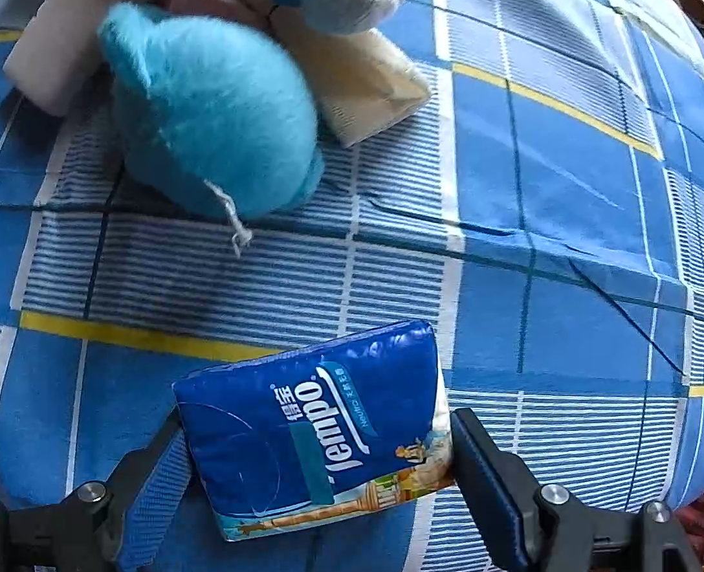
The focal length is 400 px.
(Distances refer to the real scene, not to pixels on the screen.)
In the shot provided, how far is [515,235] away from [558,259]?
0.085 ft

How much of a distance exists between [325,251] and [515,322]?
8.5 centimetres

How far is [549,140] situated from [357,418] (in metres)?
0.17

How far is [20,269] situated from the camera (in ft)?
0.40

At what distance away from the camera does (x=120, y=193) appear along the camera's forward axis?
0.450ft

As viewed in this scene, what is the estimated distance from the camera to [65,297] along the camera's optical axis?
4.97 inches

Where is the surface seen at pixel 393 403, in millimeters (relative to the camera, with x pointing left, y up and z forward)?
(-11, -30, 99)

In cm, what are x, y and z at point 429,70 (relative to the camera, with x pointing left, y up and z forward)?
(-4.1, 10.8, 17.7)

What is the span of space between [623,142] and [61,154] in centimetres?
30.9

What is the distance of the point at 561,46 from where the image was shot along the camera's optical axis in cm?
20.0

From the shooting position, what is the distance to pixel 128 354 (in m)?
0.13

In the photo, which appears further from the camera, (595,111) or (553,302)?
(595,111)

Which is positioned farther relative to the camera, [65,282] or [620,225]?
[620,225]

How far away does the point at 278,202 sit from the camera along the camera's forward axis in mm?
123

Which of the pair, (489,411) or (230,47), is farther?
(489,411)

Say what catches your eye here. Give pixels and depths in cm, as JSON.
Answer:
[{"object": "blue Tempo tissue pack", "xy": [311, 428], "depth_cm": 9.5}, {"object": "white sponge block", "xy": [65, 38], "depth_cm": 11.5}, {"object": "blue plush toy", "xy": [208, 116], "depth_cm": 9.0}, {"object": "blue checked cloth", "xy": [589, 175], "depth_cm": 18.6}]

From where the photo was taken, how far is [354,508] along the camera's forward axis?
0.10 meters

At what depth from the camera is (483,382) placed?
15.3 cm
